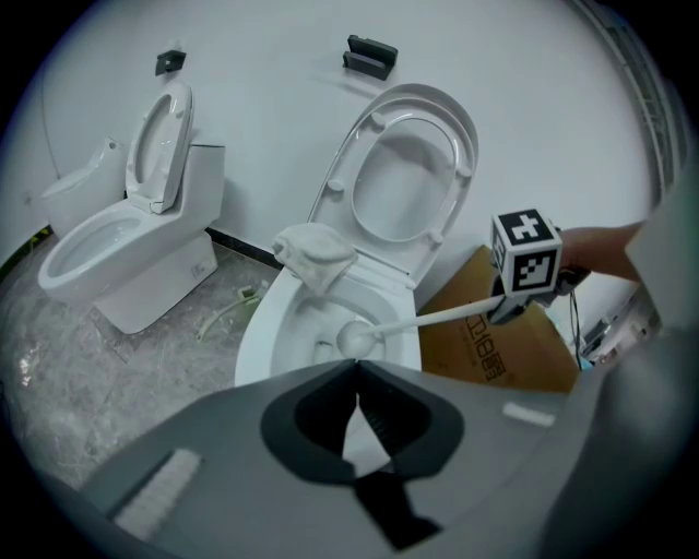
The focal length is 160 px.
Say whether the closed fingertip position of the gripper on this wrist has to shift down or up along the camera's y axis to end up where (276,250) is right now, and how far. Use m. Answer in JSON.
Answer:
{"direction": "up", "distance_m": 0.117}

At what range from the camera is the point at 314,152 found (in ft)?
1.79

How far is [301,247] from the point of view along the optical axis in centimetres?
36.3

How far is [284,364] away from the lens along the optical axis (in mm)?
343

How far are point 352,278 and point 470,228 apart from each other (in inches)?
24.65

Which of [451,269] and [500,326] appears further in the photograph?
[451,269]

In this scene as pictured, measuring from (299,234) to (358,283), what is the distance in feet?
0.65

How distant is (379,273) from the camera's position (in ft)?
1.54

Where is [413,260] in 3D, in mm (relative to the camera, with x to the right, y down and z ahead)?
(181, -56, 476)

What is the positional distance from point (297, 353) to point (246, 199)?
753 mm

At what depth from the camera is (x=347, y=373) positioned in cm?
9.4

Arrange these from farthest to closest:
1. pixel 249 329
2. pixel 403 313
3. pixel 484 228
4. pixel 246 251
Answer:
1. pixel 246 251
2. pixel 484 228
3. pixel 403 313
4. pixel 249 329

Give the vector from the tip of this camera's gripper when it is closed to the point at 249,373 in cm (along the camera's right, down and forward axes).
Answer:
(-15.1, 7.8, 7.9)

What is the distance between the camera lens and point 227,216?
29.42 inches

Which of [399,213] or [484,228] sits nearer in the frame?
[399,213]

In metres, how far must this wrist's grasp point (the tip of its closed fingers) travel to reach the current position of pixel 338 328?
0.43

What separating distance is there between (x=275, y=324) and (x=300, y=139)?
683 millimetres

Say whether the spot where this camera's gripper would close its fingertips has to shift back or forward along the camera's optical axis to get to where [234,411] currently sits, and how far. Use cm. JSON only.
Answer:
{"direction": "back", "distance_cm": 6.7}

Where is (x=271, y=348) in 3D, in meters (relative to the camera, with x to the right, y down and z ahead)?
(-0.126, 0.108, 0.230)

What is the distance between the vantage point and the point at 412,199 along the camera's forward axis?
430 millimetres

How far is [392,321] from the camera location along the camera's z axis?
1.369 ft

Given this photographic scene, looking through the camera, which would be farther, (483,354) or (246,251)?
(246,251)

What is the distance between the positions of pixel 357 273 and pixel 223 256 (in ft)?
2.80

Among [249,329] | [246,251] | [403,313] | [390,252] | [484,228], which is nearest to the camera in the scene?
[249,329]

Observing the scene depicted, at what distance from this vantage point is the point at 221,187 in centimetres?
50.5

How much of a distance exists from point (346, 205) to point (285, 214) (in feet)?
1.47

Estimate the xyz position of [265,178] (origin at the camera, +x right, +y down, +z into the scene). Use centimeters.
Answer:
(-38.7, -45.0, 62.2)
